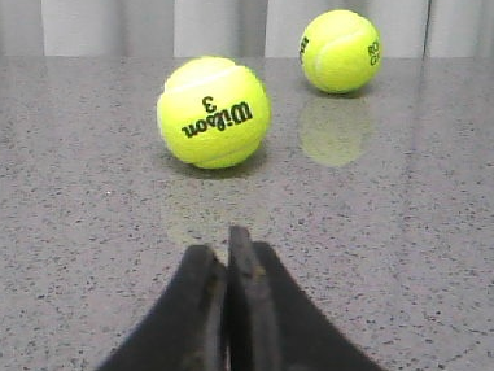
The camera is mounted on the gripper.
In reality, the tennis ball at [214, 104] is 7.0 centimeters wide.
